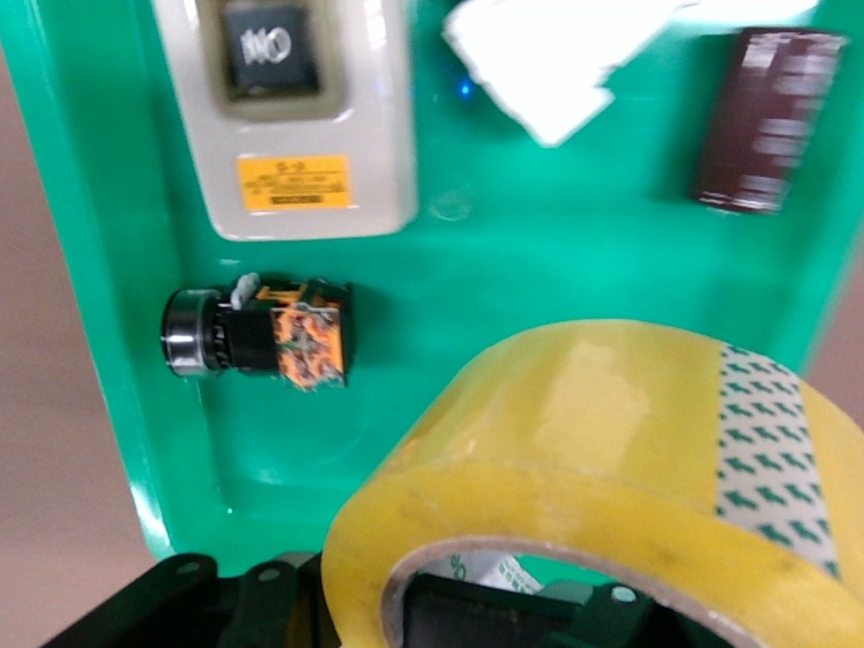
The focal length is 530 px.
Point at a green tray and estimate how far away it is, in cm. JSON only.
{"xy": [529, 236], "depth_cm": 19.7}
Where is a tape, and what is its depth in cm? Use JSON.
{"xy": [658, 458], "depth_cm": 6.5}
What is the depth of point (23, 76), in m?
0.15
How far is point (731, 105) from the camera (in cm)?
15.9
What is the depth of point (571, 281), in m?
0.20
